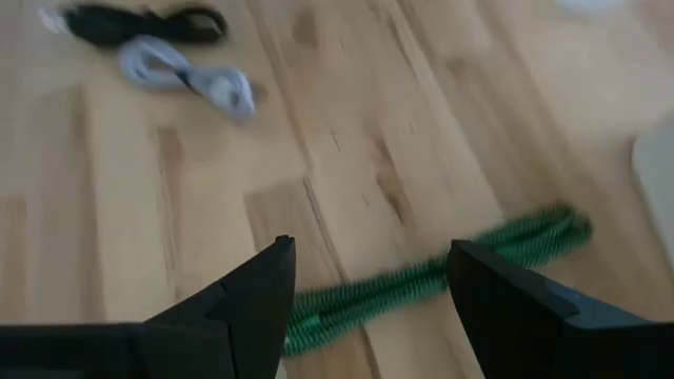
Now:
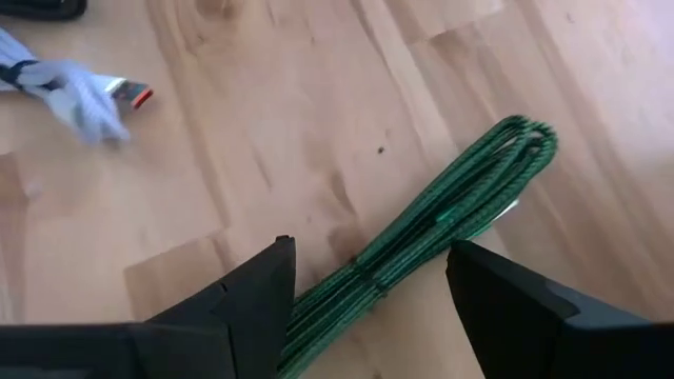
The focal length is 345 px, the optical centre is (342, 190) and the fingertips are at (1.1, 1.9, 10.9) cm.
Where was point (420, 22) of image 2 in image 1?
[439, 53]
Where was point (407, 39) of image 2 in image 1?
[430, 63]
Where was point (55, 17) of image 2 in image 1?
[204, 41]
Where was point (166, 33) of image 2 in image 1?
[274, 53]
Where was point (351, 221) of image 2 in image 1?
[391, 171]
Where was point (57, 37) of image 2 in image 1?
[202, 55]
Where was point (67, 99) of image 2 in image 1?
[225, 87]
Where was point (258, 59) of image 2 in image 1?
[333, 71]
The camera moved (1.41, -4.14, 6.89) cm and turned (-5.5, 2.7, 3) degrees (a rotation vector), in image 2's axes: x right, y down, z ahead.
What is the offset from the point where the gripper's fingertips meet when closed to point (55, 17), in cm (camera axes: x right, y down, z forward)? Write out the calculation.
Match in image 1: (204, 41)
Lens distortion: small
Without the rotation = (204, 41) rotated by (5.5, -2.7, -3) degrees = (168, 5)
Shift in x = 168 − 55 = 113 px
Pixels from centre = 168 − 342 = -174 px
Depth = (focal length × move right − pixels from centre × move ahead) ÷ shift = (345 × 1.41 − (-174) × 6.89) ÷ 113 = (486.45 − (-1198.86)) ÷ 113 = 1685.31 ÷ 113 = 14.9 cm
Right of the camera ≈ -12.6 cm
Down from the camera ≈ -7.6 cm
Offset = (right, down, depth) − fingertips = (-12.6, -7.6, 14.9) − (1.1, 1.9, 10.9) = (-13.7, -9.5, 4.0) cm
Between the fingers? no
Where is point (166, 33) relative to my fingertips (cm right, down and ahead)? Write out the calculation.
Match in image 1: (274, 53)
Lens distortion: small
Without the rotation = (274, 53) rotated by (5.5, -2.7, -3) degrees = (245, 16)
Shift in x = 245 − 166 = 79 px
Pixels from centre = 245 − 342 = -97 px
Depth = (focal length × move right − pixels from centre × move ahead) ÷ shift = (345 × 1.41 − (-97) × 6.89) ÷ 79 = (486.45 − (-668.33)) ÷ 79 = 1154.78 ÷ 79 = 14.6 cm
Right of the camera ≈ -7.6 cm
Down from the camera ≈ -6.8 cm
Offset = (right, down, depth) − fingertips = (-7.6, -6.8, 14.6) − (1.1, 1.9, 10.9) = (-8.7, -8.7, 3.7) cm
Between the fingers? no
